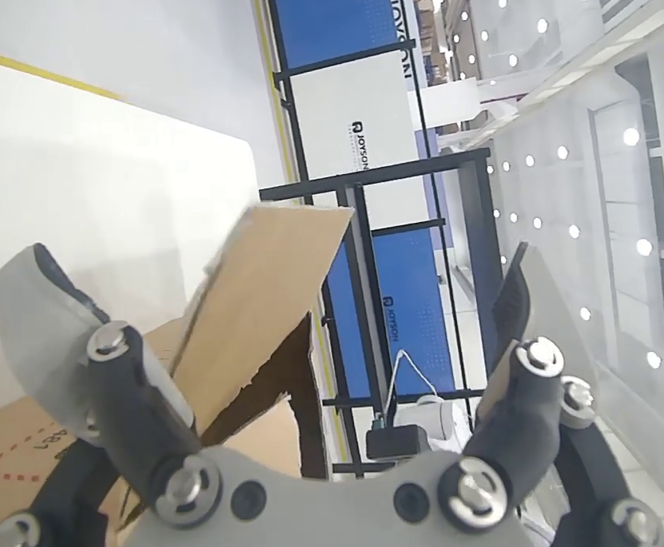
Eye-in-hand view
What depth would a depth sensor at the camera report for the point at [190, 5]?
A) 1839 mm
B) 8134 mm
C) 3018 mm
D) 4955 mm
A)
What's the range from the camera to the point at [47, 521]?
A) 139 mm
B) 76 mm
B)
which one closer to camera, the point at [594, 469] or the point at [549, 183]?
A) the point at [549, 183]
B) the point at [594, 469]
B)
Estimate how far from the lens the point at [313, 2] is.
A) 951 mm
B) 1365 mm
C) 2810 mm
D) 1958 mm
C)
What distance is the point at [475, 231] from the camera at?
A) 983 mm
B) 594 mm
C) 2692 mm
D) 1627 mm
A)
